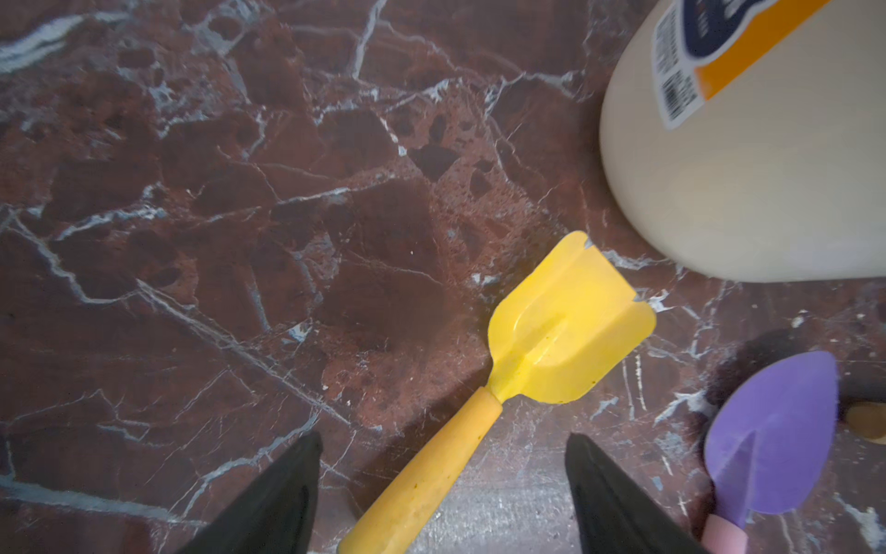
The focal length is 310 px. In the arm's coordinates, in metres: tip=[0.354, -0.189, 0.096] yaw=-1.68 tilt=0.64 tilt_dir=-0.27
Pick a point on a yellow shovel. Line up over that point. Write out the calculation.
Yellow shovel: at (566, 330)
Spot straight below the gripper: (423, 393)
Gap right in the picture ~ 0.086 m
Gap up in the picture ~ 0.034 m
Picture right, in the arm's axes = (cos(yaw), sin(yaw)) = (cos(-1.68), sin(-1.68)) = (-0.109, -0.994)
Picture up, in the arm's axes = (-sin(yaw), cos(yaw)) = (0.994, -0.109)
Move = gap right * picture right + gap up * picture up = 0.086 * (-0.109, -0.994) + 0.034 * (0.994, -0.109) = (0.024, -0.089) m
Target = tip + move = (0.354, -0.189) + (0.024, -0.089) = (0.378, -0.278) m
Length of the move = sqrt(0.024**2 + (-0.089)**2) = 0.092 m
Lined up before the move (within 0.02 m)? 0.092 >= 0.02, so no
